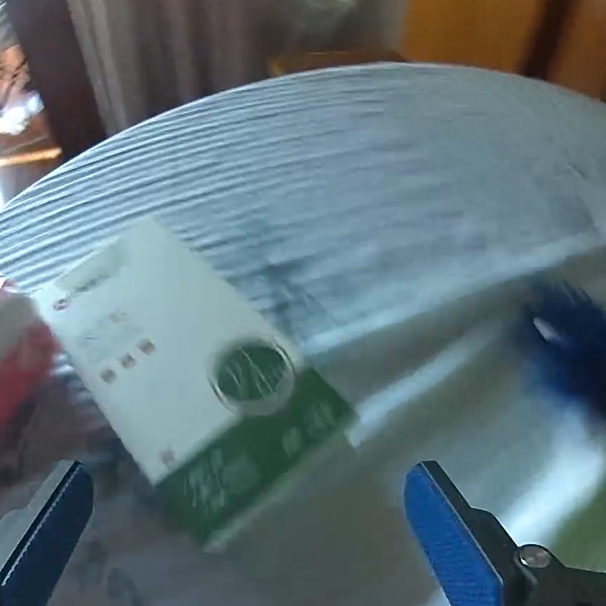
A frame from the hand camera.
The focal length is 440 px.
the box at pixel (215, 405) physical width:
2.5 inches
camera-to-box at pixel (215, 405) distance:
5.6 inches
